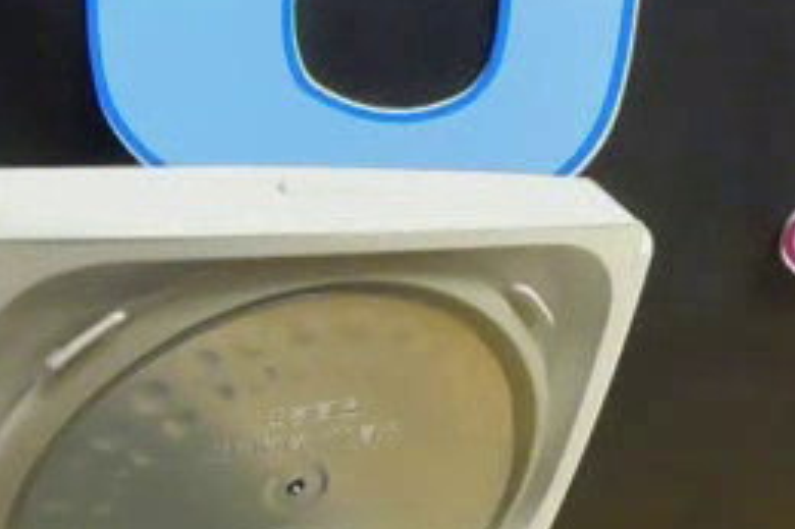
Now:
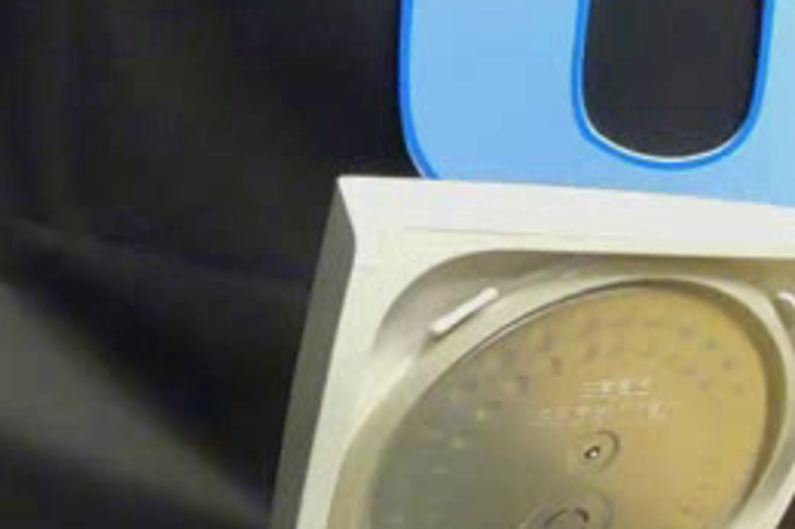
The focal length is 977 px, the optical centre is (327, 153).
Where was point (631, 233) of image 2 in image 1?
[313, 229]
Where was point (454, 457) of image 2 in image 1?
[115, 502]
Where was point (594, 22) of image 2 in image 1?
out of view
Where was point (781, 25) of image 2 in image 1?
out of view
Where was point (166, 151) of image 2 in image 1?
out of view
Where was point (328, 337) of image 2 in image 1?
out of view
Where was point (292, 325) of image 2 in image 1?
out of view
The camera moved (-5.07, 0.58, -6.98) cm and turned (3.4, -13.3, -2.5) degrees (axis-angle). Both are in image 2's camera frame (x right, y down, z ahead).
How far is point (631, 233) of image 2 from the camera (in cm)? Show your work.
Same point in image 1: (313, 229)
Lens distortion: too large to triangulate
Estimated depth ≈ 30.9 cm
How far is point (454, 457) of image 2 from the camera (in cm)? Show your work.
Same point in image 1: (115, 502)
Lens distortion: too large to triangulate
Estimated depth ≈ 33.4 cm
